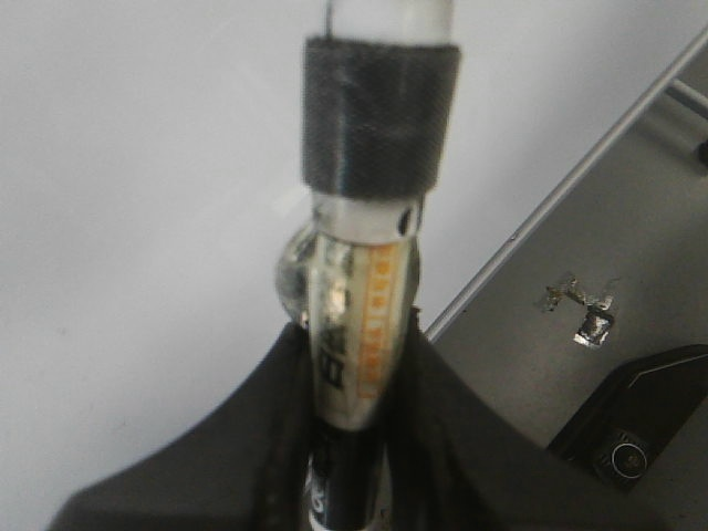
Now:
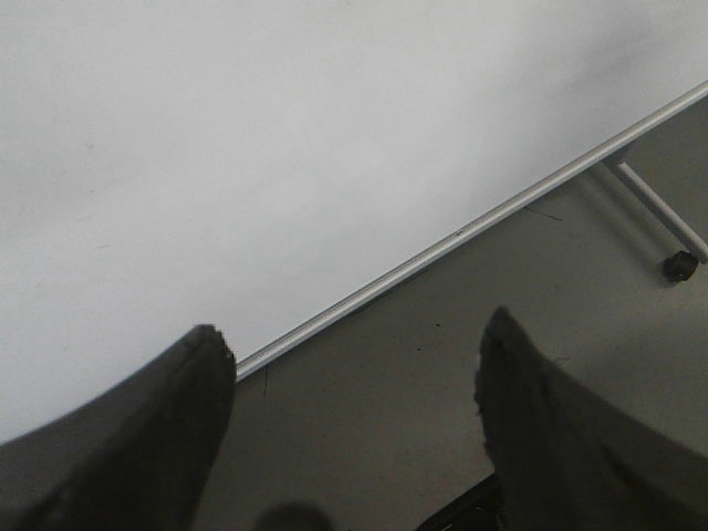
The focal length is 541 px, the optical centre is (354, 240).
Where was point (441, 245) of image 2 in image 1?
[495, 257]
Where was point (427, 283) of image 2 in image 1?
hidden
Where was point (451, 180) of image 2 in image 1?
[493, 189]
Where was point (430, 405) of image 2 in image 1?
[492, 364]
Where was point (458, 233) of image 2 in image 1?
[510, 238]
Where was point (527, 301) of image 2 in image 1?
[562, 231]
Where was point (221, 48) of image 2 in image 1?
[191, 155]
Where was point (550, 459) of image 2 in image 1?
on the gripper
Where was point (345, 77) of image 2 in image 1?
hidden
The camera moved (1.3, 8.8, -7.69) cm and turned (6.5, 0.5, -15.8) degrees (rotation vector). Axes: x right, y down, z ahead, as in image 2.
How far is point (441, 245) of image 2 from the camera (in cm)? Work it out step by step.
Match in image 1: (495, 257)
Lens distortion: small
With the camera's turn undone = (495, 257) rotated by (-6.5, -0.5, 15.8) degrees = (473, 356)
Shift in y = 356 − 245 = 111 px
Pixels from centre = 356 − 240 = 116 px
Depth = (focal length × move down − pixels from centre × move ahead) ÷ shift = (541 × 8.8 − 116 × (-7.69)) ÷ 111 = (4760.8 − (-892.04)) ÷ 111 = 5652.84 ÷ 111 = 50.9 cm
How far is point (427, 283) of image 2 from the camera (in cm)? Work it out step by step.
Match in image 1: hidden, so can't triangulate
Depth ≈ 120.0 cm
